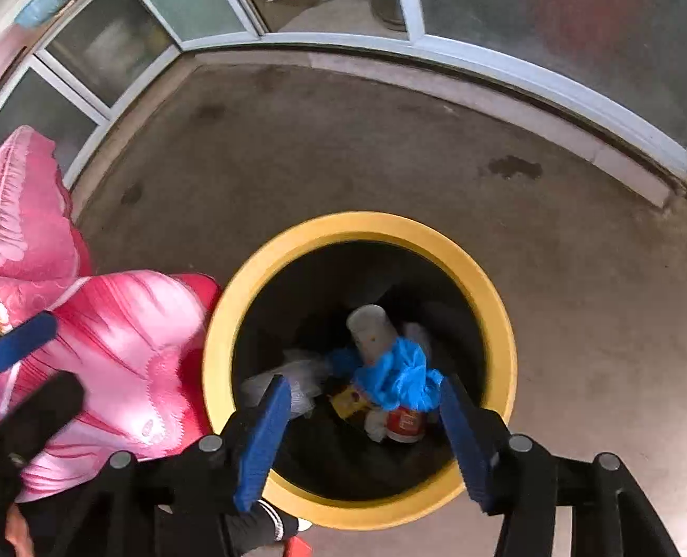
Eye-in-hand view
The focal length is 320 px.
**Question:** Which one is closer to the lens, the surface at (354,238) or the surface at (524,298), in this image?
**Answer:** surface at (354,238)

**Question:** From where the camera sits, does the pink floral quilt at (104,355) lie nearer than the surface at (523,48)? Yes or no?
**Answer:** yes

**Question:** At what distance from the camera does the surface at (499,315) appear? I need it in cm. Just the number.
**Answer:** 23

